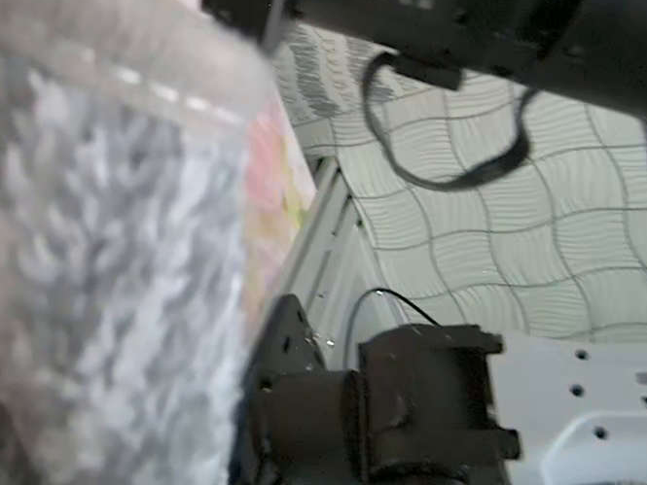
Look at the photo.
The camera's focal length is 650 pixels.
Point x=268, y=443 sits 43.0 cm from the camera.
The distance of point x=268, y=443 from point x=616, y=38 is about 33.5 cm.
Point x=597, y=374 appears at a camera distance of 40.6 cm.
The distance between the lens and point x=527, y=10 is 14.3 cm.
Comparing point x=646, y=404 and point x=616, y=38, the smaller distance from the camera belongs to point x=616, y=38.
The real-world distance between point x=527, y=10 and point x=646, y=404 is approximately 30.2 cm.
